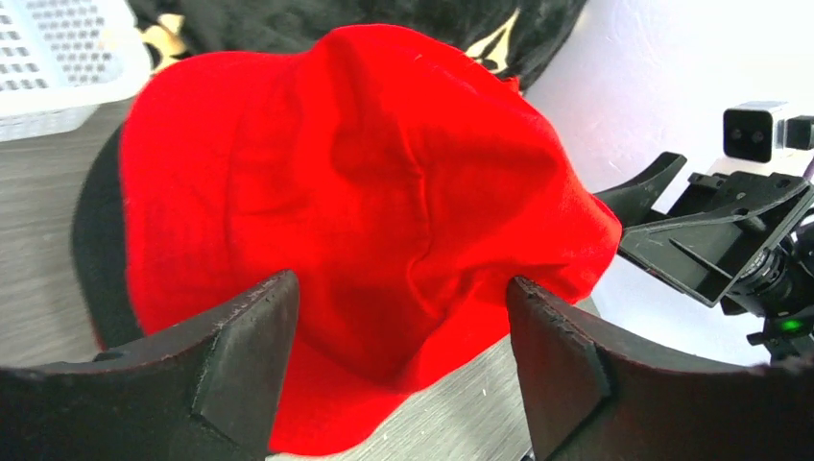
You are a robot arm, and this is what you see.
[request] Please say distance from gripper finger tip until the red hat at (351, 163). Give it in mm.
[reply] 46
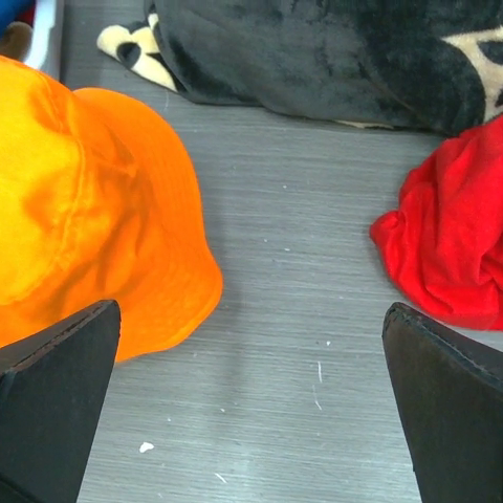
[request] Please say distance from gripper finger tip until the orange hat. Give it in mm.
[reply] 121
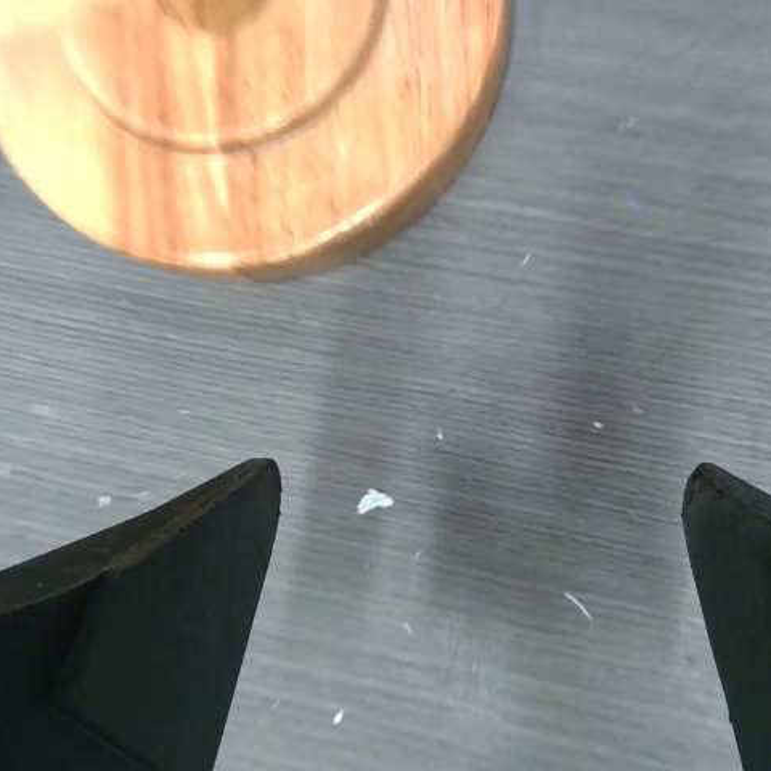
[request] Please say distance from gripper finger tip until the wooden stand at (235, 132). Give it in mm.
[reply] 112
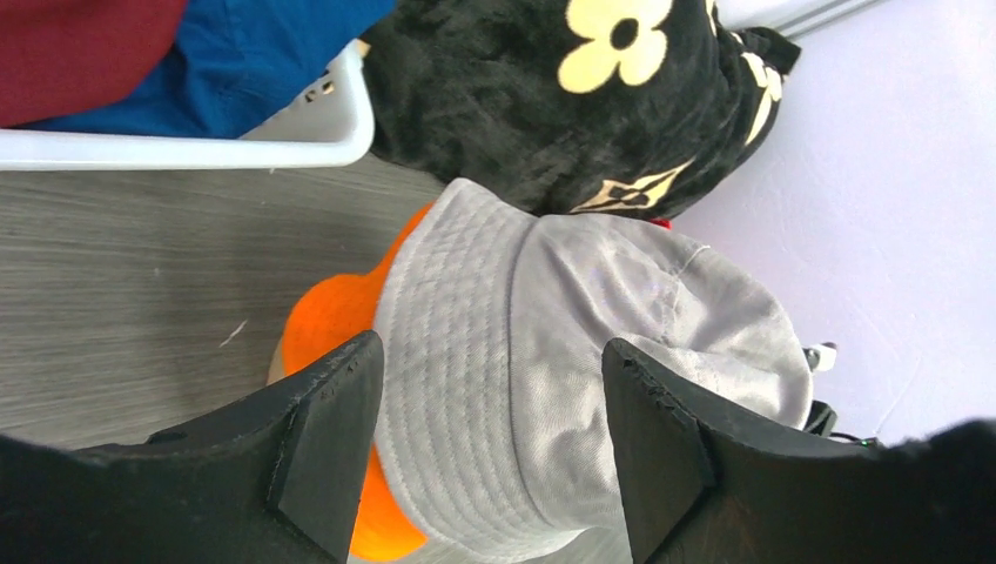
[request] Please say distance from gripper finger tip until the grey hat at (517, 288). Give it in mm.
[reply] 71
